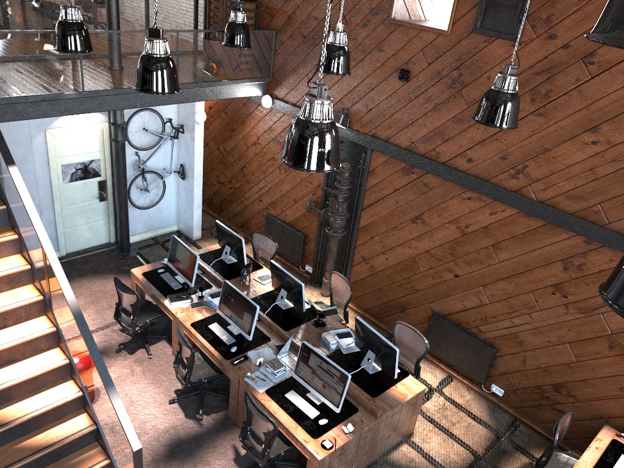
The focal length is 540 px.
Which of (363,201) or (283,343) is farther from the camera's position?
(363,201)

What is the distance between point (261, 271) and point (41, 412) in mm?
3850

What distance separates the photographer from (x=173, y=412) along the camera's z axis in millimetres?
6563

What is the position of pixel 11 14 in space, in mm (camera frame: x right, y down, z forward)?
(-4254, -3099, 7644)

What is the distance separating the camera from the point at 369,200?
8.11m

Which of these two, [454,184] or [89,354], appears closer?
[89,354]

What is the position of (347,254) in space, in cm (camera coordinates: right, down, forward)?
(58, 33, 879)

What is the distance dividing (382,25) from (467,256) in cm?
326

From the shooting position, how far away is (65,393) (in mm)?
5197

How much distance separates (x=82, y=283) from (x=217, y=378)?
10.2 ft

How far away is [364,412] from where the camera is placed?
19.5ft

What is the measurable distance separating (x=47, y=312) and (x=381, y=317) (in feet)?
16.1

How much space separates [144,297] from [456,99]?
5212 millimetres

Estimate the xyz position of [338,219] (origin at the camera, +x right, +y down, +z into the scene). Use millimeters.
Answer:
(415, -224, 8456)

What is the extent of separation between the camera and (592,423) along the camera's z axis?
6462 mm

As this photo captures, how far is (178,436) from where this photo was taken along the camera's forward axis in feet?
20.5

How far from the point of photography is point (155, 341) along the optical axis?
7.65m

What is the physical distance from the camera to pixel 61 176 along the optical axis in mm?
8733

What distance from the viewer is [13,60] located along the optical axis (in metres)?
6.21

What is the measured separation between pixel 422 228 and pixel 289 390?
116 inches

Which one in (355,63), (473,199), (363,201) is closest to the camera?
(473,199)

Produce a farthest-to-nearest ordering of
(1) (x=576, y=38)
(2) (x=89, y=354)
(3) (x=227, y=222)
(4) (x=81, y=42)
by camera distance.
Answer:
1. (3) (x=227, y=222)
2. (4) (x=81, y=42)
3. (1) (x=576, y=38)
4. (2) (x=89, y=354)
